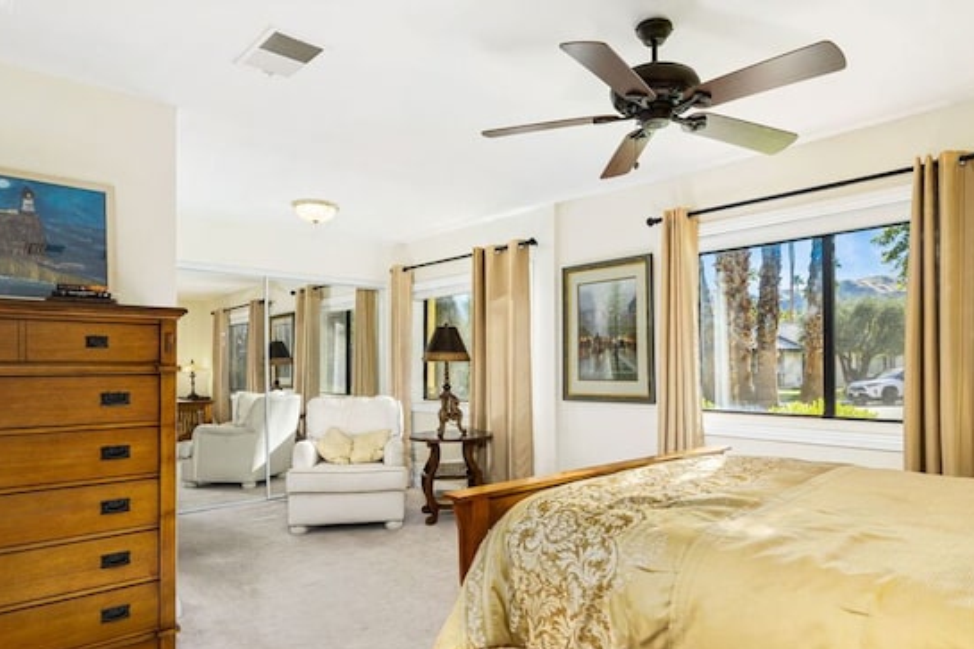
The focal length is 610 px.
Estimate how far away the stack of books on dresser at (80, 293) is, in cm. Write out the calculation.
Edges: (49, 293), (112, 296)
Actual size ≈ 25.5 cm
Size in the image = sqrt((112 - 49)^2 + (296 - 293)^2) = 63 px
Distance = focal length * actual size / size in the image = 610 * 25.5 / 63 = 246.9 cm
